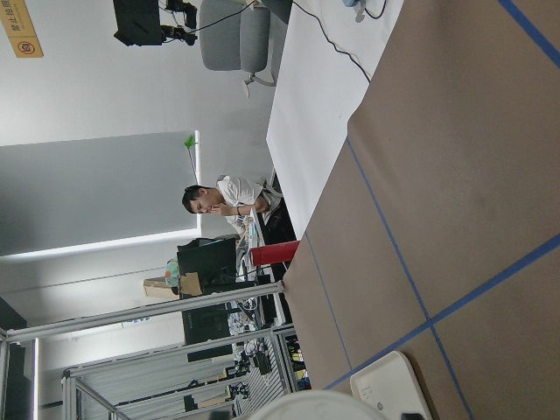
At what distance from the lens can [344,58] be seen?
1.04 m

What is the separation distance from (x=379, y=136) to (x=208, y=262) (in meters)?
1.68

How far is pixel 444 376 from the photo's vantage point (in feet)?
2.08

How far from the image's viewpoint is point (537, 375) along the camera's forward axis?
0.46 meters

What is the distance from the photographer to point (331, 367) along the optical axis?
1129mm

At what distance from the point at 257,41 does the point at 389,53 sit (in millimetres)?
2048

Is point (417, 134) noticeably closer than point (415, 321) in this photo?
Yes

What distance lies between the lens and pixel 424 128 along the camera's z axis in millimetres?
598

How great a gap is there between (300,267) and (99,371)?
120.7 centimetres

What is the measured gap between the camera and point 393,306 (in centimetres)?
75.6

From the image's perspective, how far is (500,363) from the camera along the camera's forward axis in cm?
51.5

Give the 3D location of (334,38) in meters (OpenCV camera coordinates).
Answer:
(0.144, -0.450, 1.070)

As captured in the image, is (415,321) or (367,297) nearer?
(415,321)

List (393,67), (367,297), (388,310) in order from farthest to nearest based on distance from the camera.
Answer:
1. (367,297)
2. (388,310)
3. (393,67)

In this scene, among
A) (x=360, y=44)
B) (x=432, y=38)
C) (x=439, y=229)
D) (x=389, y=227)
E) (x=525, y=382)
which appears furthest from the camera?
(x=360, y=44)

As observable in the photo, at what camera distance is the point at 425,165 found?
60.8 centimetres

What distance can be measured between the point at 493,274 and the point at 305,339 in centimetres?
90.1

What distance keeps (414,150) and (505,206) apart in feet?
0.61

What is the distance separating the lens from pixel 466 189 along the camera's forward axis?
53.3 cm

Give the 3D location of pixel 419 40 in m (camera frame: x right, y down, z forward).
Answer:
(0.201, -0.242, 0.581)

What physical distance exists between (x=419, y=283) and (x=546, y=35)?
401 millimetres

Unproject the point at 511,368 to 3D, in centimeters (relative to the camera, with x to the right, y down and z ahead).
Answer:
(28.7, 19.9, 49.9)

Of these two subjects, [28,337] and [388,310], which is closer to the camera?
[388,310]
